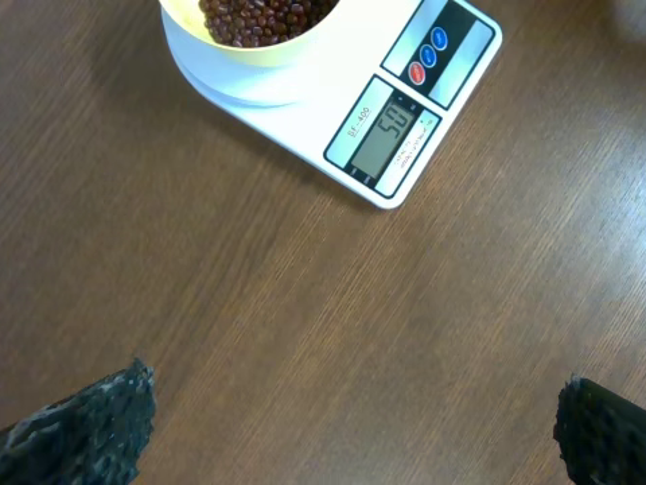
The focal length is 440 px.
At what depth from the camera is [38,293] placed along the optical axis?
33.4cm

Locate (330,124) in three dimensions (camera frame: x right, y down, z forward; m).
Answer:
(0.006, -0.079, 0.294)

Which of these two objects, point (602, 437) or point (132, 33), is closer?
point (602, 437)

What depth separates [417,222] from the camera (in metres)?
0.304

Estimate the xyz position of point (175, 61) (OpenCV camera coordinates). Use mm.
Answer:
(-101, -125, 311)

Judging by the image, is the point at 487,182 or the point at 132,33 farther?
the point at 132,33

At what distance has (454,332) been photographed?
0.966ft

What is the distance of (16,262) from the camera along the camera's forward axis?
1.109 ft

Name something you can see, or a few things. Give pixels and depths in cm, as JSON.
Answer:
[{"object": "bowl", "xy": [248, 54], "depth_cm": 24.7}, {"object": "scale", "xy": [389, 135], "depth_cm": 29.3}]

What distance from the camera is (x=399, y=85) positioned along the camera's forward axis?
0.293 m

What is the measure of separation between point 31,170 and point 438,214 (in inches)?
11.85

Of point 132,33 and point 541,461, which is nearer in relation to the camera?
point 541,461

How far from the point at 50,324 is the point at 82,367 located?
0.130 ft

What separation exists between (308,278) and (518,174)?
165 millimetres

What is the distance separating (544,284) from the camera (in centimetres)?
28.9

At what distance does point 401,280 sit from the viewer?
11.88 inches

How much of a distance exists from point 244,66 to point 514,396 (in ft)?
0.930

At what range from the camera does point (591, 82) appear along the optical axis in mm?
296
